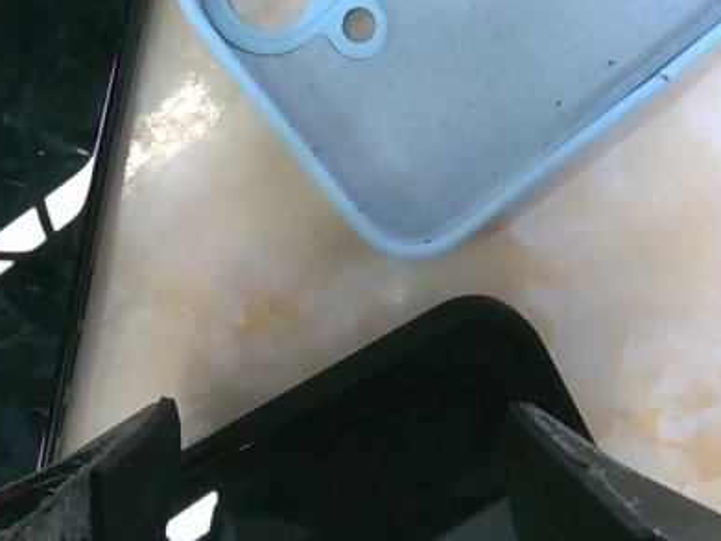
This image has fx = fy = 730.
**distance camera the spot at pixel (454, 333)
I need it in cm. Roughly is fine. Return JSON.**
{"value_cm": 15}

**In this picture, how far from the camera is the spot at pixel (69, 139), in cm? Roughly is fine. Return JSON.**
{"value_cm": 14}

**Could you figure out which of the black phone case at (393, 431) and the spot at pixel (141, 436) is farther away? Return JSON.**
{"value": "black phone case at (393, 431)"}

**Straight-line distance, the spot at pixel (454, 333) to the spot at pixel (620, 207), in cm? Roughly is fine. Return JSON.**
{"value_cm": 4}

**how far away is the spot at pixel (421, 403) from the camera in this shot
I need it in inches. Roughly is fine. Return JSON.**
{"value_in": 6}

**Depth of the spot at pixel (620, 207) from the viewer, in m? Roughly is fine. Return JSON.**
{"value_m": 0.15}

